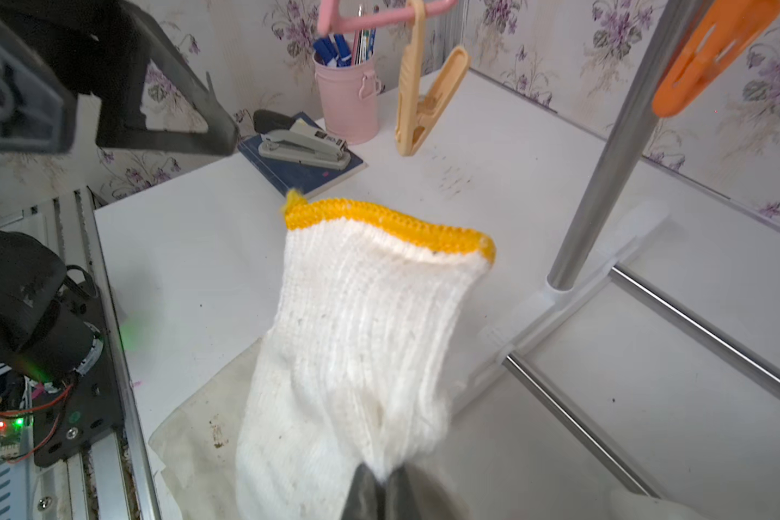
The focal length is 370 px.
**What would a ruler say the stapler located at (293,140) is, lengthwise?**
0.143 m

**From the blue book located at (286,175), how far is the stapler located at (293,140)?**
0.048 m

